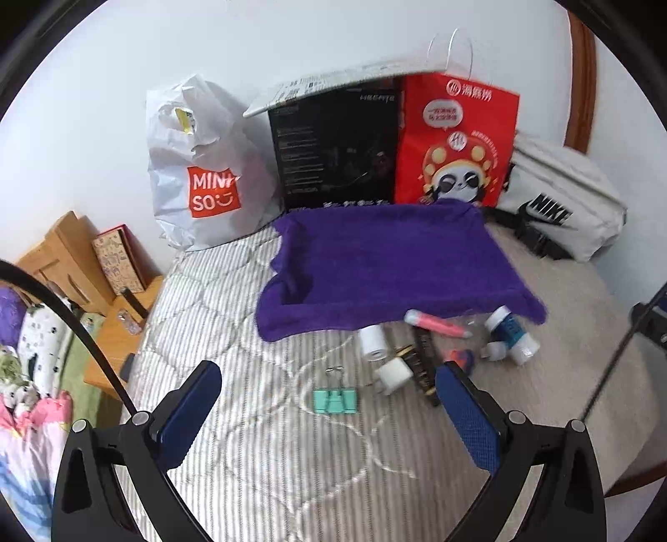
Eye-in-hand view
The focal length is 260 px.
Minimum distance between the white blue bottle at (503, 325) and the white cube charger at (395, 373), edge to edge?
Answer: Approximately 4.9in.
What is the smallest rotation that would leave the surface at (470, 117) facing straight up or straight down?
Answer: Approximately 88°.
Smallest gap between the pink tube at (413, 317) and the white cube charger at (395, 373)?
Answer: Approximately 2.0in.
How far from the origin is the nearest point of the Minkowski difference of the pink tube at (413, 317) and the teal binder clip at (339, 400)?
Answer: Approximately 3.6in.
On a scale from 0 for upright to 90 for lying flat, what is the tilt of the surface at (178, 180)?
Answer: Approximately 9°.
